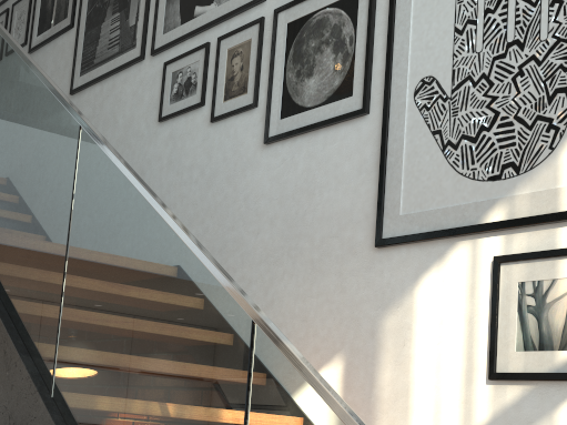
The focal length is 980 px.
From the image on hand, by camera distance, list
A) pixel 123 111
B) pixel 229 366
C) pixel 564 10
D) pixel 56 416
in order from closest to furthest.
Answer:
pixel 229 366, pixel 56 416, pixel 564 10, pixel 123 111

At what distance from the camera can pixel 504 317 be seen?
3265mm

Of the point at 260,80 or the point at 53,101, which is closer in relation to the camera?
the point at 53,101

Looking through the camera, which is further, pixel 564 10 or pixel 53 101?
pixel 53 101

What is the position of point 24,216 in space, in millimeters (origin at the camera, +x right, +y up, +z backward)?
(-956, -14, -3579)

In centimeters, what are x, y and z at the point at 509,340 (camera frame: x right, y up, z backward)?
(72, -41, -323)

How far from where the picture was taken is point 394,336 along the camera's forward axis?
363 cm

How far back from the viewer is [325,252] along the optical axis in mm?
4016

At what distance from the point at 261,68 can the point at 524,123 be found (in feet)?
5.19

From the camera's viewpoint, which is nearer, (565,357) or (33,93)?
(565,357)

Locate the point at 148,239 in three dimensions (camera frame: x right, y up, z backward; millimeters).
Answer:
(-396, -77, -2863)

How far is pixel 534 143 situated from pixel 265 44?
168 cm

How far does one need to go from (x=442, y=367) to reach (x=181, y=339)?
116cm

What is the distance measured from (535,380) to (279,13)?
2.18 m

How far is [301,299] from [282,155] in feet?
2.21

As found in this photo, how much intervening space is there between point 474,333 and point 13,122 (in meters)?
1.92

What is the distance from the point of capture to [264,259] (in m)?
4.31

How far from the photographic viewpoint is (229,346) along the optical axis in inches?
96.7

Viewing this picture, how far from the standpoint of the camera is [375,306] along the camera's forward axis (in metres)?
3.74

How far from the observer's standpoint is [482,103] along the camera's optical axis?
353 cm

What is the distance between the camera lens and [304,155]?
4246 mm

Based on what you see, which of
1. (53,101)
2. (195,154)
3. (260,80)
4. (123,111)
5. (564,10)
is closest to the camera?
(564,10)

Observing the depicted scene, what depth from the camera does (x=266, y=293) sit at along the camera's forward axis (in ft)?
14.0
